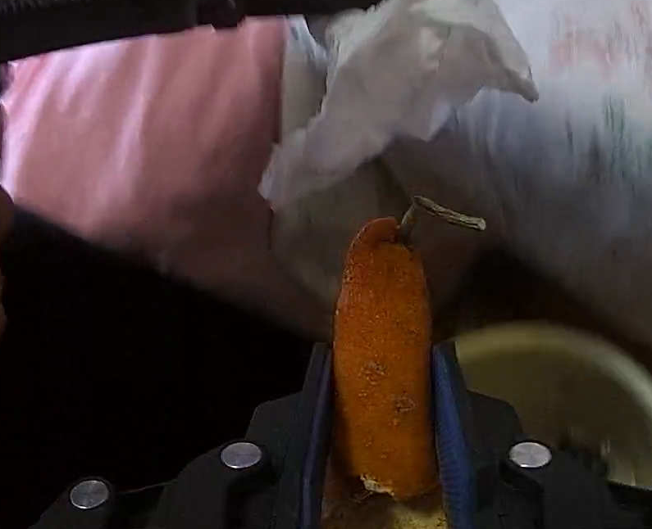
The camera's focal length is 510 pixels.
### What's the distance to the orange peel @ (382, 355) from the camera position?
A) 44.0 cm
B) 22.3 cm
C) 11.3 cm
C) 11.3 cm

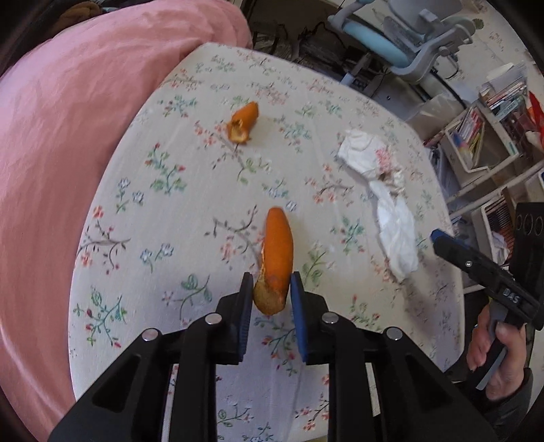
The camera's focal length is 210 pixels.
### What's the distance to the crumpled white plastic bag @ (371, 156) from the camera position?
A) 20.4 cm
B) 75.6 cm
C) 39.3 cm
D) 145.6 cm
A) 20.4 cm

